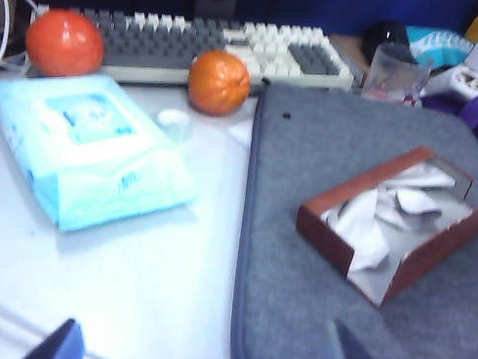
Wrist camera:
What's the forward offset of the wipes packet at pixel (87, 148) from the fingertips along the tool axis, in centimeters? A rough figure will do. Around 26 centimeters to go.
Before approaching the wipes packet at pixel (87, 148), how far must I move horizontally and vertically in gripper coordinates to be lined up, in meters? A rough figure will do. Shift 0.13 meters to the left and 0.10 meters down.
